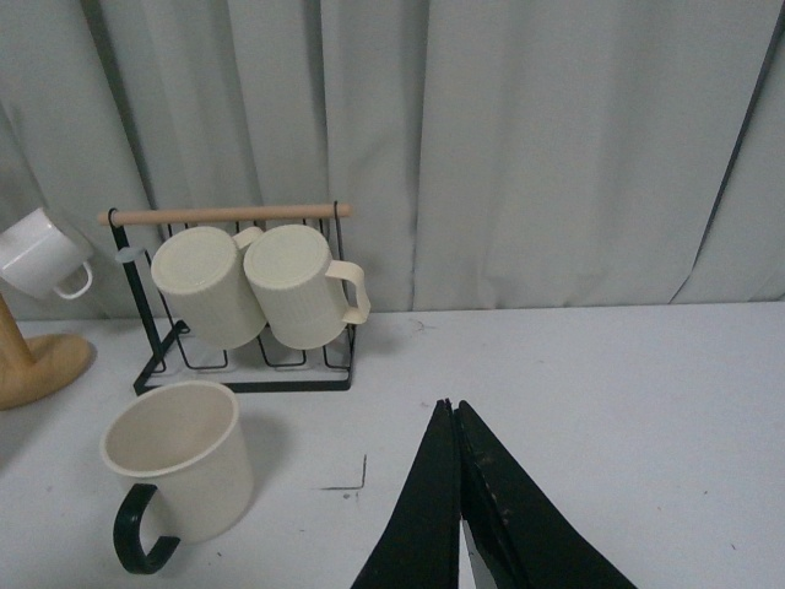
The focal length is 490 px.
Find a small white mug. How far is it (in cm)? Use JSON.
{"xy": [292, 273], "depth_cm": 40.7}
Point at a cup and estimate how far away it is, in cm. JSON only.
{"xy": [173, 448], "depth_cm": 40.2}
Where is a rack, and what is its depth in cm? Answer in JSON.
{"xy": [334, 361], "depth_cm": 53.4}
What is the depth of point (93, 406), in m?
0.494
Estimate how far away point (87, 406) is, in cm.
49.5
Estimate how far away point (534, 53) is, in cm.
44.7
